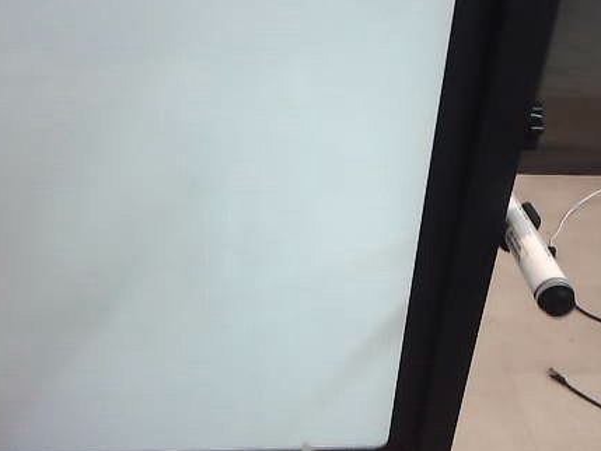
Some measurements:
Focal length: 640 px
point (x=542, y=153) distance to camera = 200.0 cm
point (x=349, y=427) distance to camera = 37.7 cm
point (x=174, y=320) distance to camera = 33.2 cm
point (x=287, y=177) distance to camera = 28.8 cm
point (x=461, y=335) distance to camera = 32.5 cm
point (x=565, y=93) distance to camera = 187.9 cm
